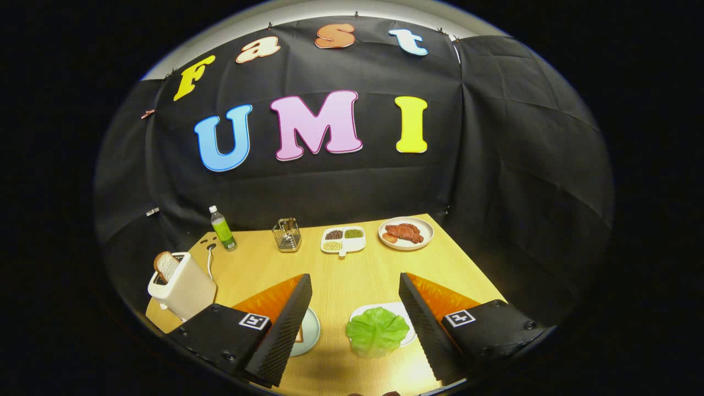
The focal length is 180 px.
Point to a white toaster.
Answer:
(184,289)

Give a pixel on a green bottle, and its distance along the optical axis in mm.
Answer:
(222, 228), 540 mm

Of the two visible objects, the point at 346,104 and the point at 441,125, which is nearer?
the point at 346,104

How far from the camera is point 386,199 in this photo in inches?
31.78

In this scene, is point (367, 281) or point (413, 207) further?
point (413, 207)

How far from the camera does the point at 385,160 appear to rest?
0.74 meters

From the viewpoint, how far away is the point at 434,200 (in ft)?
2.80

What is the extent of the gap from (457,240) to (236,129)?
125.8 cm

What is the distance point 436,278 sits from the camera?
412 millimetres

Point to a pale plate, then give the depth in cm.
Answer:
[312, 330], 27.5 cm

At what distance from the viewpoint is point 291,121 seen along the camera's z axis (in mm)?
607

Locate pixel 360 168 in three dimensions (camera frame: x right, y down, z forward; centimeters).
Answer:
(1.5, -17.8, 73.4)

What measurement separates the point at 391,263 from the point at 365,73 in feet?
2.73

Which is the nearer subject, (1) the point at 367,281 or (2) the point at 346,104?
(1) the point at 367,281

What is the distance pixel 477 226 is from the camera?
2.506 ft

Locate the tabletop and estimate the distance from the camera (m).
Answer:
(341,275), 0.467 m

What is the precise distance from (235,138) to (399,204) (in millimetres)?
818

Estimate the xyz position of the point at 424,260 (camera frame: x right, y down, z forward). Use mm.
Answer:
(203, 190, 493)

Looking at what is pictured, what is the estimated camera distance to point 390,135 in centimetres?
69.4

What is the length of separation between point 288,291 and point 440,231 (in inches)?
25.64

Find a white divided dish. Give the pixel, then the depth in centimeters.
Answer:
[344, 240], 61.3 centimeters

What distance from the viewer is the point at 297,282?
0.405 feet

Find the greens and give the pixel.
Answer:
(376,332)
